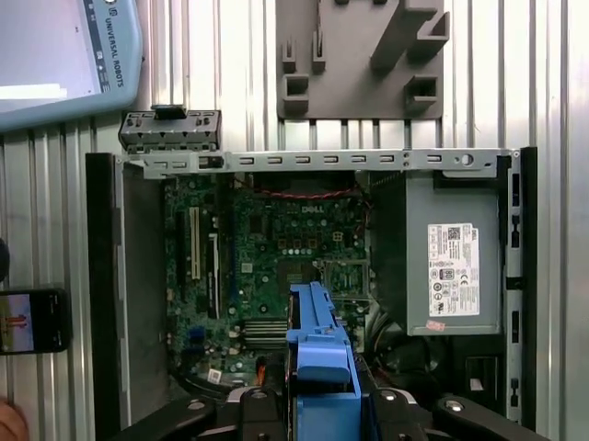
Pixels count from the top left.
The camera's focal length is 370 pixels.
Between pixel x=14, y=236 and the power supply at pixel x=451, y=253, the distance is 20.3 inches.
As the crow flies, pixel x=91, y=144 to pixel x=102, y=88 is 2.9 inches.
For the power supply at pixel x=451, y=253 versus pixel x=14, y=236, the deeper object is pixel x=14, y=236.
